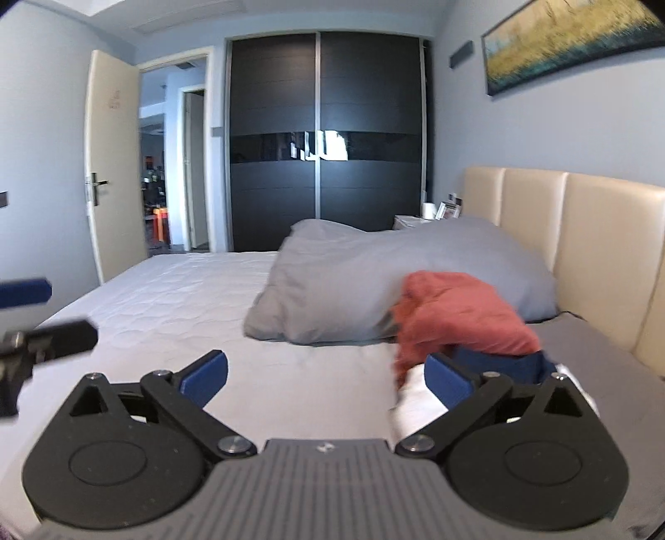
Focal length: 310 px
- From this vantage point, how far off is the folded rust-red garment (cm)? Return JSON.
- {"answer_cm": 44.3}
